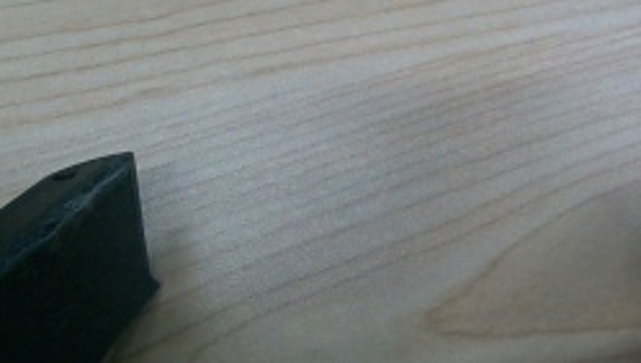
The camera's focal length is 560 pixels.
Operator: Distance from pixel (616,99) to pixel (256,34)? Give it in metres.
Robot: 0.072 metres
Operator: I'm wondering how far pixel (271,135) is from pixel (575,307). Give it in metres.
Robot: 0.060 metres
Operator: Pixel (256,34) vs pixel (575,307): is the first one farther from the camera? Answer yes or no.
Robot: yes
